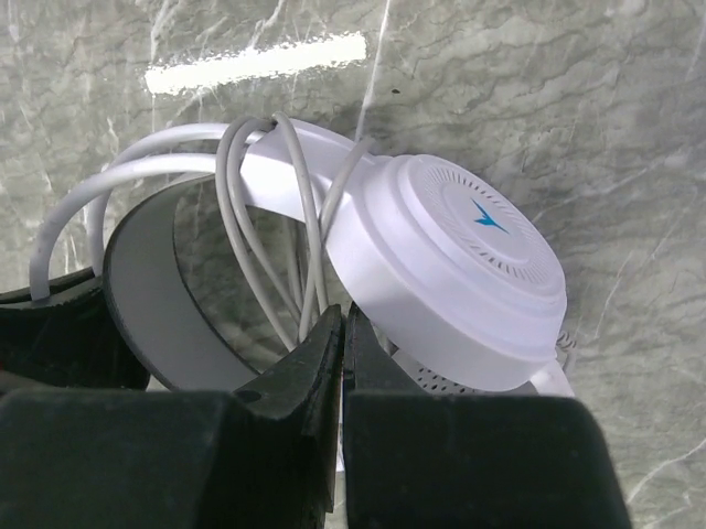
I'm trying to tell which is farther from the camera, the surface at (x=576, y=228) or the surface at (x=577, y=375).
the surface at (x=577, y=375)
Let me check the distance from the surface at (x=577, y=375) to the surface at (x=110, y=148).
28.2 centimetres
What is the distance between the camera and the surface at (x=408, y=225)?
13.2 centimetres
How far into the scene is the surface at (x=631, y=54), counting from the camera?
17.2 centimetres
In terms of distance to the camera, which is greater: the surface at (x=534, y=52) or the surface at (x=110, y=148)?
the surface at (x=110, y=148)
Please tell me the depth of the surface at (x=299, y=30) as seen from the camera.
19.2 centimetres
